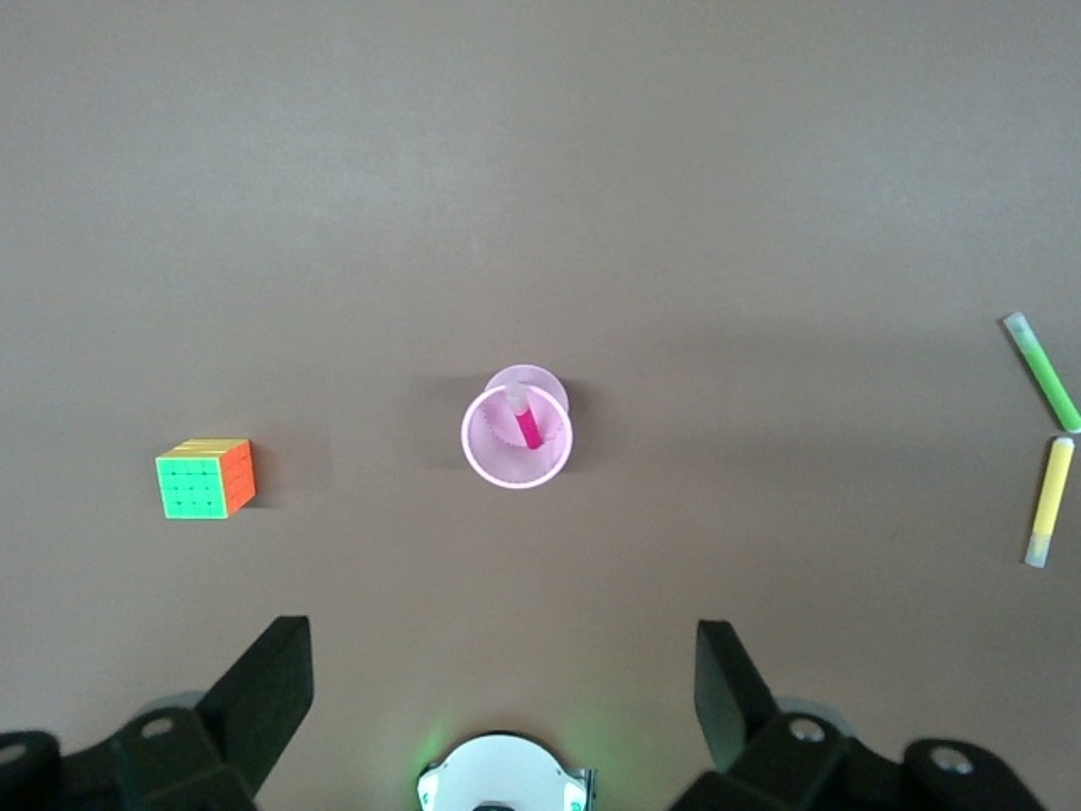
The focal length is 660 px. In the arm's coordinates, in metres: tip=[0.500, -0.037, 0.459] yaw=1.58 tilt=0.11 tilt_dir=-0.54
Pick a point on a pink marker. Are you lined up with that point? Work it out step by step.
Pink marker: pixel (516, 392)
Going straight down, the gripper lands at: (558, 406)
Gap right in the picture ~ -0.034 m
Gap up in the picture ~ 0.012 m
Picture right, in the arm's axes = (cos(yaw), sin(yaw)) = (cos(1.58), sin(1.58)) = (-0.009, 1.000)
Picture up, in the arm's axes = (-sin(yaw), cos(yaw)) = (-1.000, -0.009)
Move = gap right * picture right + gap up * picture up = -0.034 * (-0.009, 1.000) + 0.012 * (-1.000, -0.009) = (-0.012, -0.034) m
Goal = tip + move = (0.500, -0.037) + (-0.012, -0.034) = (0.488, -0.071) m
Length of the move = sqrt((-0.012)**2 + (-0.034)**2) = 0.036 m
Lined up (within 0.02 m)? 0.036 >= 0.02, so no
